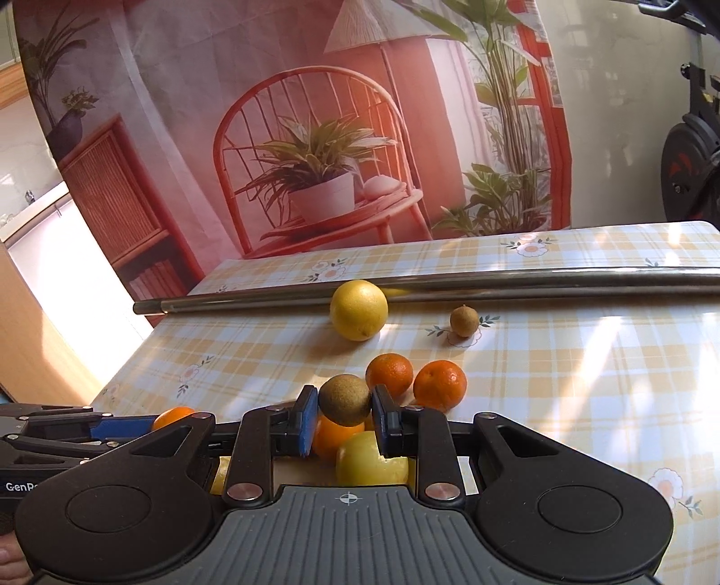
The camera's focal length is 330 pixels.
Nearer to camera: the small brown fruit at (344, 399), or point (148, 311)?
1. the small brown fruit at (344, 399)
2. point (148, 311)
1.
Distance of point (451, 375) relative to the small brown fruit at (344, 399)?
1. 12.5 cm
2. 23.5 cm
1.
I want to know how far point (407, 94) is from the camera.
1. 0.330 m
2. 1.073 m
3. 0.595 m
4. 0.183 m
3.
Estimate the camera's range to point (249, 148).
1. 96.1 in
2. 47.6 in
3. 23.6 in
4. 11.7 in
3.
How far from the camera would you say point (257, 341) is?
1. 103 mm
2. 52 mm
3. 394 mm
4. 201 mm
3.
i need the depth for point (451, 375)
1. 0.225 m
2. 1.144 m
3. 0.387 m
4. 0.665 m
1.
